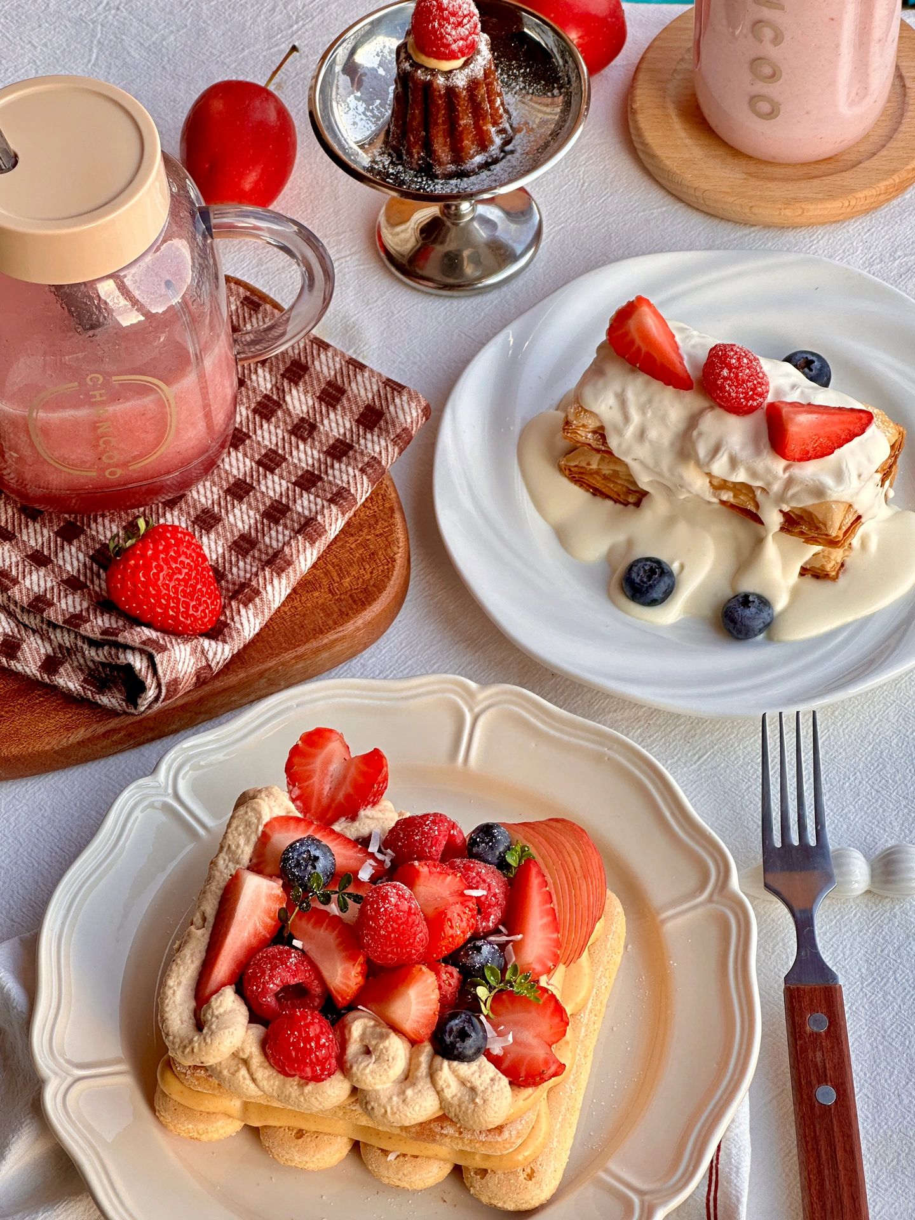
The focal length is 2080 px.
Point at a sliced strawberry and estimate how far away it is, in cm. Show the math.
Pixel: (238, 931)
Edges: (198, 1011), (265, 877)
Size in the image = √((265 - 198)² + (1011 - 877)²) = 150 px
Physical size ≈ 4.5 cm
Distance from the camera = focal length × physical size / size in the image = 2080 × 4.5 / 150 = 62.4 cm
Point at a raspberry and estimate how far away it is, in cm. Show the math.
Pixel: (282, 982)
Edges: (243, 977), (326, 987)
Size in the image = √((326 - 243)² + (987 - 977)²) = 84 px
Physical size ≈ 2.5 cm
Distance from the camera = focal length × physical size / size in the image = 2080 × 2.5 / 84 = 61.9 cm
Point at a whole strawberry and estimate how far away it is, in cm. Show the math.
Pixel: (164, 579)
Edges: (115, 537), (213, 625)
Size in the image = √((213 - 115)² + (625 - 537)²) = 132 px
Physical size ≈ 4.6 cm
Distance from the camera = focal length × physical size / size in the image = 2080 × 4.6 / 132 = 72.5 cm
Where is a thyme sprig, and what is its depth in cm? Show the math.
Pixel: (318, 896)
Edges: (277, 914), (351, 884)
Size in the image = √((351 - 277)² + (914 - 884)²) = 80 px
Physical size ≈ 2.4 cm
Distance from the camera = focal length × physical size / size in the image = 2080 × 2.4 / 80 = 62.4 cm
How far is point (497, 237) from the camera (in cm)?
86.2
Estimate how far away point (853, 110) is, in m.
0.84
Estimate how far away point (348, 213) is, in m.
0.89
